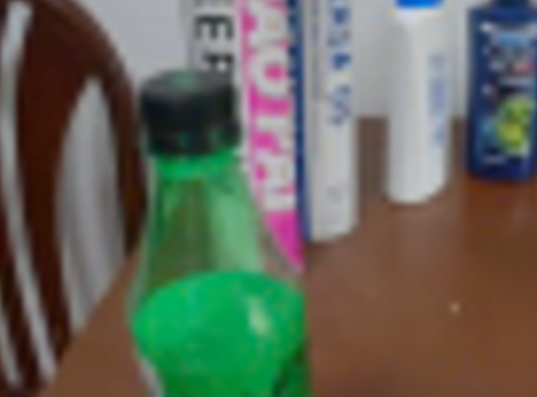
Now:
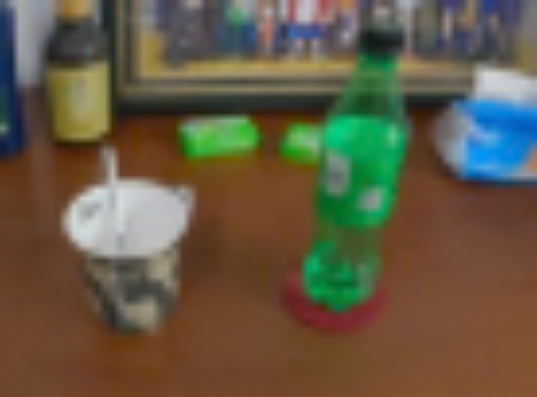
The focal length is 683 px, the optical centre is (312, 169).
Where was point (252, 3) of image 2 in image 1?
out of view
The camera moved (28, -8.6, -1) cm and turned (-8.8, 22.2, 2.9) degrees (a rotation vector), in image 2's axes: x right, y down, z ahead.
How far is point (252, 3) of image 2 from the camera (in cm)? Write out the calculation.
In image 1: out of view, so can't triangulate
Depth: about 78.7 cm
